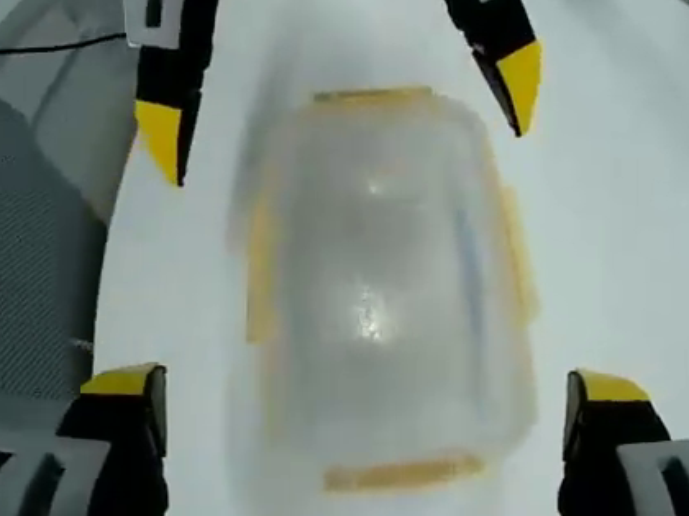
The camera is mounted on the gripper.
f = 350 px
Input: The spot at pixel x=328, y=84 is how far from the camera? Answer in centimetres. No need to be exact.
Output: ~26 centimetres.
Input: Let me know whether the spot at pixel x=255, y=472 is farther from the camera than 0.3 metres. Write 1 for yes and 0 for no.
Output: 0
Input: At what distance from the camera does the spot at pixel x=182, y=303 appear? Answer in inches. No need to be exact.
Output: ~8 inches.
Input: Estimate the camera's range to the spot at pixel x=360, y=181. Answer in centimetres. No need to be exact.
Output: ~23 centimetres.
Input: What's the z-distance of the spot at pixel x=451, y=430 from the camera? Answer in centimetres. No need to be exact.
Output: ~18 centimetres.
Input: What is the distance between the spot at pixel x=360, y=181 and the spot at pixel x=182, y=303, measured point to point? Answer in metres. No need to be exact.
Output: ~0.15 metres.
